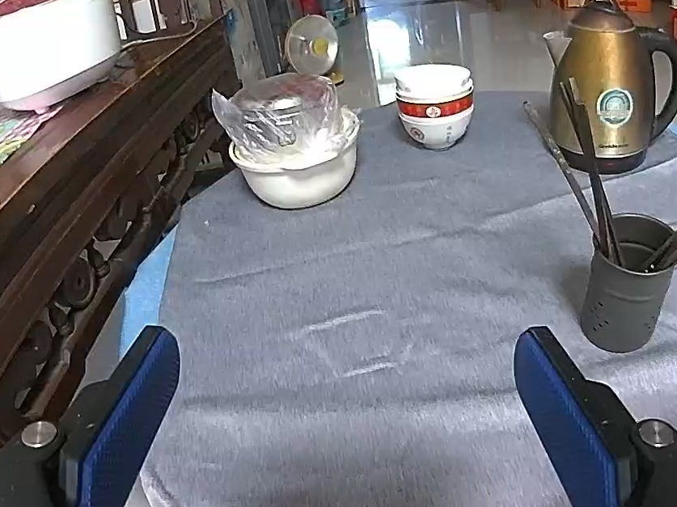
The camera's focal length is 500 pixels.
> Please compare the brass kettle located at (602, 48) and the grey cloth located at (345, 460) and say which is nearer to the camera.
The grey cloth is the nearer one.
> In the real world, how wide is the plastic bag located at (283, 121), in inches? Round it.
My estimate is 6in.
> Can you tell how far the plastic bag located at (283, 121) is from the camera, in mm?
The camera is 605mm from the plastic bag located at (283, 121).
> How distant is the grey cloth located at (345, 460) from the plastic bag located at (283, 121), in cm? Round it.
approx 40cm
